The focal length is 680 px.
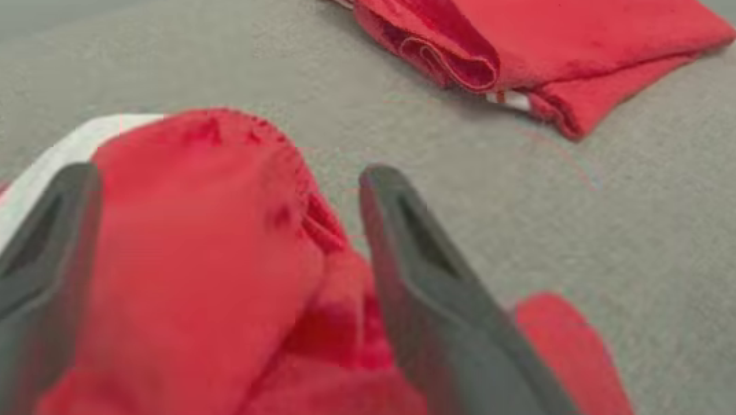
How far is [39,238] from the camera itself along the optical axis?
0.276 ft

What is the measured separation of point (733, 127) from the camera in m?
0.35

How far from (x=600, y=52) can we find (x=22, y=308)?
0.31m

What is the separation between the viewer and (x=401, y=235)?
3.62 inches

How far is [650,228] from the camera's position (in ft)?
0.90

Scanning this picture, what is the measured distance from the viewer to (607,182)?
0.952 feet

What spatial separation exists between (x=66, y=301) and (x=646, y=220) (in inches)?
9.59

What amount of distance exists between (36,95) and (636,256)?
0.24 metres

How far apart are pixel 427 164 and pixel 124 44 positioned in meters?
0.15

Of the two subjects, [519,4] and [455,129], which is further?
[519,4]

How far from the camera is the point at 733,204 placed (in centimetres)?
30.1

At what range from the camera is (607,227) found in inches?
10.64

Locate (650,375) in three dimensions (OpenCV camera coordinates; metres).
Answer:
(0.084, 0.051, 0.226)

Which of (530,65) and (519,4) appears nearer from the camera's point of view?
(530,65)

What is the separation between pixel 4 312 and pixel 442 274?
5.2cm

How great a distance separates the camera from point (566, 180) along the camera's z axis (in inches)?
11.15

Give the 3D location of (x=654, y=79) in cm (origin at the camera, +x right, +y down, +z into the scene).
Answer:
(14.1, -6.5, 35.8)

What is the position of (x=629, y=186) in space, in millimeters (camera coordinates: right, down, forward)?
(104, -9, 293)

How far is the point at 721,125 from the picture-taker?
1.126 ft

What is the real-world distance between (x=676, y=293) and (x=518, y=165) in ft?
0.23
